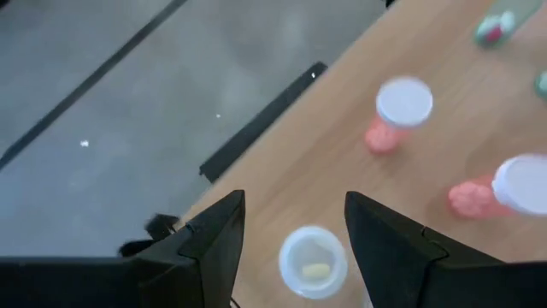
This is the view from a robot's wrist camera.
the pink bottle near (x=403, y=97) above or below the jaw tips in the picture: above
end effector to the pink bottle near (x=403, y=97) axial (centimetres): 4.3
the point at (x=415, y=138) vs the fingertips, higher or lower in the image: higher
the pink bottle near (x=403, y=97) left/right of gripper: right
